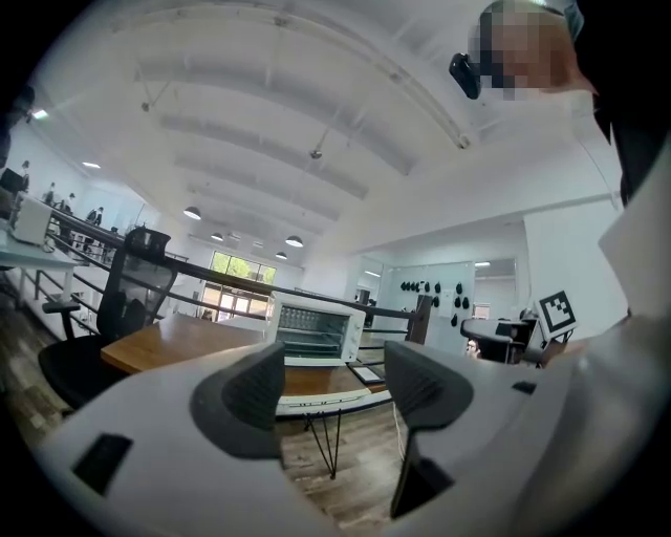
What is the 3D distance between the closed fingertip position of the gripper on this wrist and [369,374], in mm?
653

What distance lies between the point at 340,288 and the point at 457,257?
310.3 centimetres

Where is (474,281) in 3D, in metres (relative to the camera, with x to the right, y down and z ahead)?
(3.039, 0.331, 2.836)

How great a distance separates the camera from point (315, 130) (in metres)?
2.373

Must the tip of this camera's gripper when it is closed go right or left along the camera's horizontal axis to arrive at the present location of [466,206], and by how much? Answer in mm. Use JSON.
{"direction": "right", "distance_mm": 1610}

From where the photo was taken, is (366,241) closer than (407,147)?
No

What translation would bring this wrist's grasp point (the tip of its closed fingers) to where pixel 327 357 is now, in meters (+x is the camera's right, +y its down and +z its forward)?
(-0.050, 0.374, 0.576)

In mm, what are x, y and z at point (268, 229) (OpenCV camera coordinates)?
(-2746, -1527, 6057)

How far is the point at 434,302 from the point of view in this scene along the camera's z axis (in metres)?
3.565

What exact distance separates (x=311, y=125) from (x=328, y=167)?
1089 mm

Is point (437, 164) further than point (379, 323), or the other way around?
point (379, 323)

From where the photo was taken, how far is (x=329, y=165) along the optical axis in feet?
10.581

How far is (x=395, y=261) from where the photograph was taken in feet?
15.950

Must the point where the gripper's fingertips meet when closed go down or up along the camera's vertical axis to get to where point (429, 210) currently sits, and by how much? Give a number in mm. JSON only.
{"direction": "up", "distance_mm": 901}

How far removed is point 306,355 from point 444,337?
3.794 m

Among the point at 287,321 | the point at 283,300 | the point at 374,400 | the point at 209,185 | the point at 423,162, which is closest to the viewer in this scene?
the point at 283,300

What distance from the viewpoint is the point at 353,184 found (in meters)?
3.702

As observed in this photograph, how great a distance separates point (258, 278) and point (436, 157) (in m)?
6.801

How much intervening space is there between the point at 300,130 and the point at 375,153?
1496mm

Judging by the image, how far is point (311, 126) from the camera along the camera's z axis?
2.288 meters

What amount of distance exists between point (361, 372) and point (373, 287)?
4521 mm

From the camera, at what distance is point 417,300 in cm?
200.3

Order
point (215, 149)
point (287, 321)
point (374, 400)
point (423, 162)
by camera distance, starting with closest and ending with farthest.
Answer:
point (287, 321), point (374, 400), point (423, 162), point (215, 149)

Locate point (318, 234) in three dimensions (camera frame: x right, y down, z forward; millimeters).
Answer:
(-743, -1311, 6315)

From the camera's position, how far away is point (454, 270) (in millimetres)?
3319

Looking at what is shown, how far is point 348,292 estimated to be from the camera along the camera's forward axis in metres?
4.240

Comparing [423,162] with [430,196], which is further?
[423,162]
